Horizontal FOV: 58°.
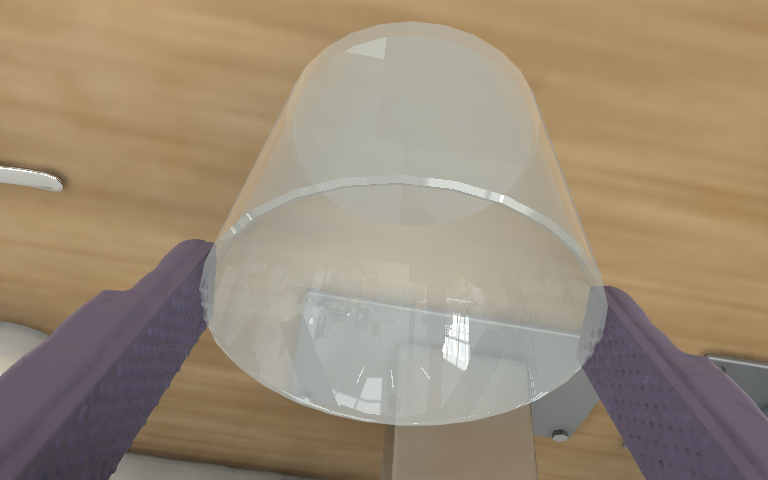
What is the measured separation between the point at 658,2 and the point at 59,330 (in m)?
0.230

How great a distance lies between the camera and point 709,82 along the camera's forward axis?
0.279 meters

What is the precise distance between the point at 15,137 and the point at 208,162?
3.56 inches

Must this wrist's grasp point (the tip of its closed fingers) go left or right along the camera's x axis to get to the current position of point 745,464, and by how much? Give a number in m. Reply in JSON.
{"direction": "right", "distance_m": 0.058}

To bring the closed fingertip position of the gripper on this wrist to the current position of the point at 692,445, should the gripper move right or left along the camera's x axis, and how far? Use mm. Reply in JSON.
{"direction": "right", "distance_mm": 55}

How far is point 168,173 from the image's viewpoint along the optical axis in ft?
1.094

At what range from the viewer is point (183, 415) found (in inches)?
20.00

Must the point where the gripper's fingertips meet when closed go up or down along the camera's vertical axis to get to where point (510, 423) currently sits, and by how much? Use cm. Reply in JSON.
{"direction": "down", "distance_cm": 8.5}

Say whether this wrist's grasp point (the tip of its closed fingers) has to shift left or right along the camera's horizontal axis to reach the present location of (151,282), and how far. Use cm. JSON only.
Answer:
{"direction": "left", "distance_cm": 6.1}

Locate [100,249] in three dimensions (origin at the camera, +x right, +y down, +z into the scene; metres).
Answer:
(-0.155, 0.005, 0.378)

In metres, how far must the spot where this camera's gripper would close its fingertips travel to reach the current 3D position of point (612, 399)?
0.066

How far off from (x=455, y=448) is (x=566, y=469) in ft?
0.662

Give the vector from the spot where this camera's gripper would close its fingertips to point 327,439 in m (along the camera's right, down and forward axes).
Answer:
(-0.048, 0.133, 0.314)

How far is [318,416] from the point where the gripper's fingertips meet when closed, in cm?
31.3

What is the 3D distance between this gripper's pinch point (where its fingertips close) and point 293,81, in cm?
12.7

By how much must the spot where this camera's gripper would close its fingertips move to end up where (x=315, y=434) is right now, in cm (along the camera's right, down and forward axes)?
(-5.6, 12.8, 30.9)

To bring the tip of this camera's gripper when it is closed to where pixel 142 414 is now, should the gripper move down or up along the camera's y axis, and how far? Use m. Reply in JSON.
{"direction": "down", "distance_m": 0.019}

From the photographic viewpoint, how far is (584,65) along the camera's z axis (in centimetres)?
27.7

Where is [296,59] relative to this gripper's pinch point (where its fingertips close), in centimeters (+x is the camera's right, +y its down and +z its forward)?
(-4.1, -9.2, 7.6)

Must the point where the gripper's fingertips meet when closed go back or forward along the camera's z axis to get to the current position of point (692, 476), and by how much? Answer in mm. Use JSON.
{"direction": "back", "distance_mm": 76}
